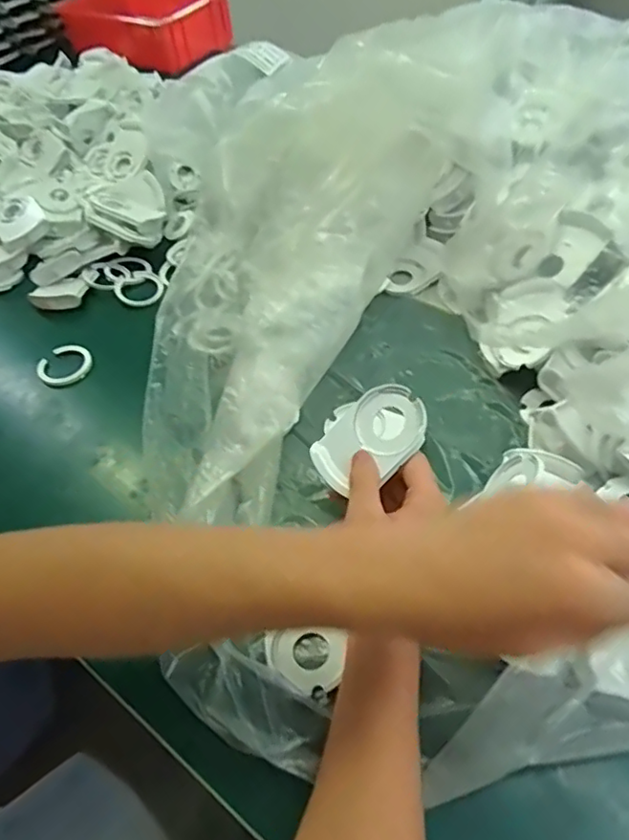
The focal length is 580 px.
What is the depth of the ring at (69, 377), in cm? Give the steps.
Opposite edges: (36, 366), (93, 366)
Physical size ≈ 5.6 cm
Size in pixels = 93 − 36 = 57 px
Distance from the camera = focal length × physical size / size in pixels = 580 × 5.6 / 57 = 57.0 cm
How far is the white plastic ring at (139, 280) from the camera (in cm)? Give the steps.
Opposite edges: (112, 289), (164, 289)
Physical size ≈ 5.7 cm
Size in pixels = 164 − 112 = 52 px
Distance from the camera = focal length × physical size / size in pixels = 580 × 5.7 / 52 = 63.6 cm
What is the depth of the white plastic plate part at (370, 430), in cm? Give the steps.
Opposite edges: (326, 485), (418, 397)
Physical size ≈ 9.0 cm
Size in pixels = √((418 − 326)² + (485 − 397)²) = 127 px
Distance from the camera = focal length × physical size / size in pixels = 580 × 9.0 / 127 = 41.1 cm
